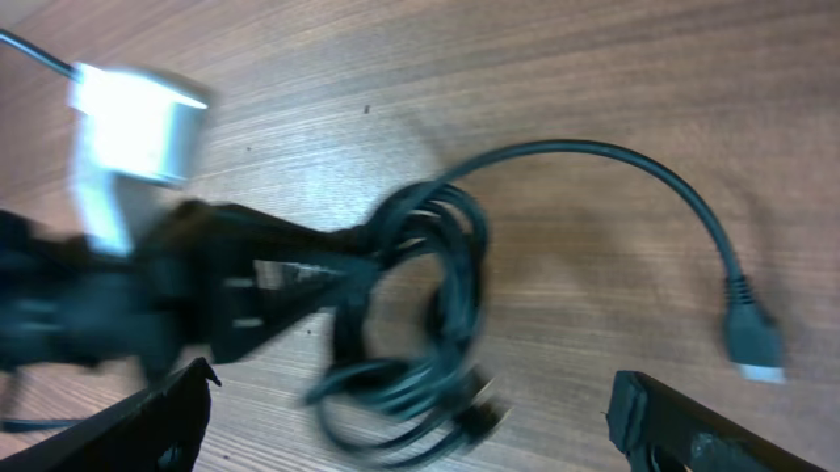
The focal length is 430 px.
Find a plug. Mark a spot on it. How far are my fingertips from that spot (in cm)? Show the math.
Where the fingertips would meet: at (414, 391), depth ≈ 9.5 cm
Plug: at (751, 329), depth ≈ 19.8 cm
Ahead = object depth − fingertip depth = 19.8 − 9.5 = 10.3 cm
Right of the fingertips ≈ 15.8 cm
Down from the fingertips ≈ 1.0 cm
Total distance = √(ahead² + right² + down²) = √(10.3² + 15.8² + 1.0²) = 18.9 cm
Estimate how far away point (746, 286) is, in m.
0.202
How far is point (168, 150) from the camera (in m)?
0.164
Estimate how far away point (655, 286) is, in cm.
22.2
